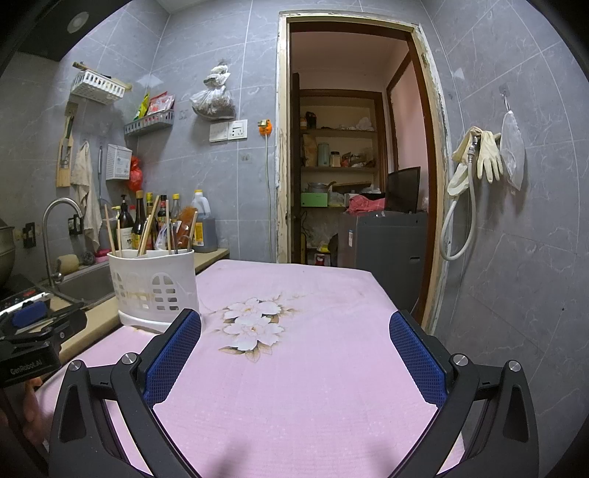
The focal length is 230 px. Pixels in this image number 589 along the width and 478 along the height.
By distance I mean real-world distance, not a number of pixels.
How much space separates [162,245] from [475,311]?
1.30m

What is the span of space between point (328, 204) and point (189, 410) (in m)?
2.00

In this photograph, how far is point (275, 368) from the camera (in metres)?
0.25

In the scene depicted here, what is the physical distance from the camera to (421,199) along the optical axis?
1.23 meters

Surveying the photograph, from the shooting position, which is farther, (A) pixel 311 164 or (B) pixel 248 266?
(A) pixel 311 164

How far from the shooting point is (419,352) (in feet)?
0.24

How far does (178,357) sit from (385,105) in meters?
2.41

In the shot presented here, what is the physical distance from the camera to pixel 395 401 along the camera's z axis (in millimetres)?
177

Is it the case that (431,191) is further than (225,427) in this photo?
Yes

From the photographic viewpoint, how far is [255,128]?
836mm

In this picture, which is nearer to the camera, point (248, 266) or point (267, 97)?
point (248, 266)

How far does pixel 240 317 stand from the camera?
0.37 metres

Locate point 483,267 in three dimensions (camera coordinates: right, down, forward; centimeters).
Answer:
(76.9, 8.9, 66.8)

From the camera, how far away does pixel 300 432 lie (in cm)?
15.2

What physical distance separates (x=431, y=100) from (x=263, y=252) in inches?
42.08

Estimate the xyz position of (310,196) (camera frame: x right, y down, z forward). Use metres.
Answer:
(0.168, -0.444, 1.993)

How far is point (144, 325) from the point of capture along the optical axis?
29.7 centimetres

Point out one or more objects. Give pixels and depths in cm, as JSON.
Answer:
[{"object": "doorway", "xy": [353, 166], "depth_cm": 202.7}, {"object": "grey cabinet", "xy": [383, 243], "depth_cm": 122.8}, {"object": "caddy", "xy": [155, 291], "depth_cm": 28.9}]
